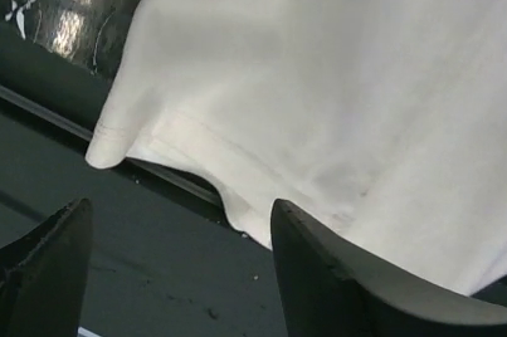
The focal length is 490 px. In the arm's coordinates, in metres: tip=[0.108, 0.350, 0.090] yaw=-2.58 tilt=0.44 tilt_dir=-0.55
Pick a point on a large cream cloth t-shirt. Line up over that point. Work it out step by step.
Large cream cloth t-shirt: at (355, 43)
Going straight down, the gripper lands at: (219, 112)
Error right in the picture ≈ 0.054 m
Error up in the picture ≈ 0.032 m
Picture right, in the arm's axes = (cos(yaw), sin(yaw)) = (cos(-2.58), sin(-2.58)) = (-0.846, -0.533)
Picture up, in the arm's axes = (-sin(yaw), cos(yaw)) = (0.533, -0.846)
Move = error right × picture right + error up × picture up = 0.054 × (-0.846, -0.533) + 0.032 × (0.533, -0.846) = (-0.029, -0.056) m
Target = tip + move = (0.108, 0.350) + (-0.029, -0.056) = (0.079, 0.294) m
Distance to move = √((-0.029)² + (-0.056)²) = 0.063 m
Lined up before the move (within 0.02 m)? 0.063 ≥ 0.02, so no
